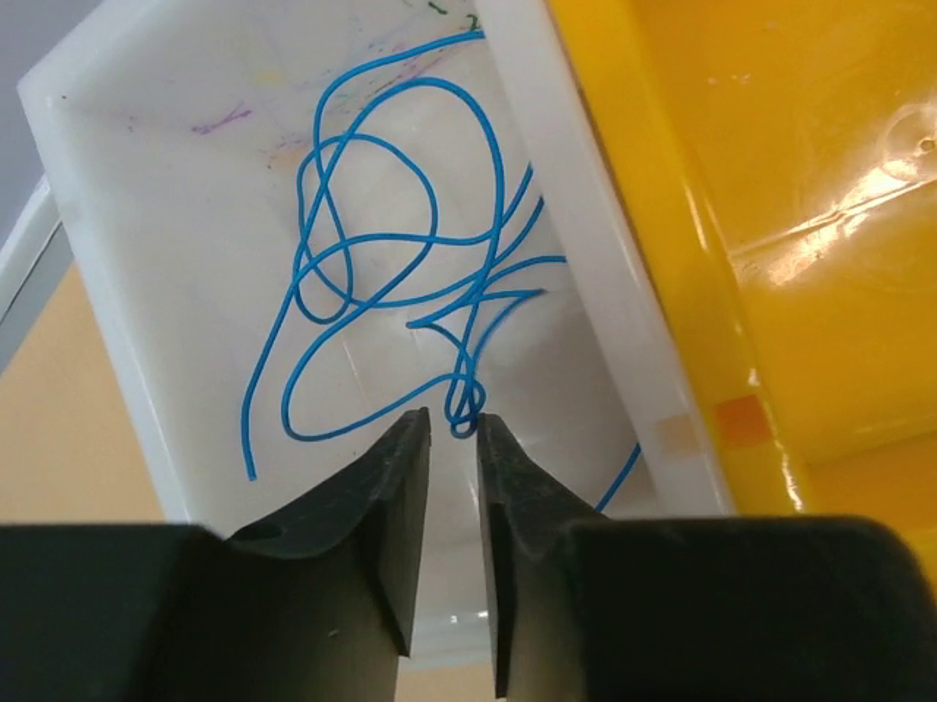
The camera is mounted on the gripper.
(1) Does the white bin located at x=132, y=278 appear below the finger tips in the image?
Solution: No
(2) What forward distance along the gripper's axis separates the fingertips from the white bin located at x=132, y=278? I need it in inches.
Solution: 0.7 inches
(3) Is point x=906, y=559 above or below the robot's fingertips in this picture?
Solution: Below
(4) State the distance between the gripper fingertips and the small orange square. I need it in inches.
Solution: 3.2 inches
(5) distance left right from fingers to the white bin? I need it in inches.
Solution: Left: 3.0 inches
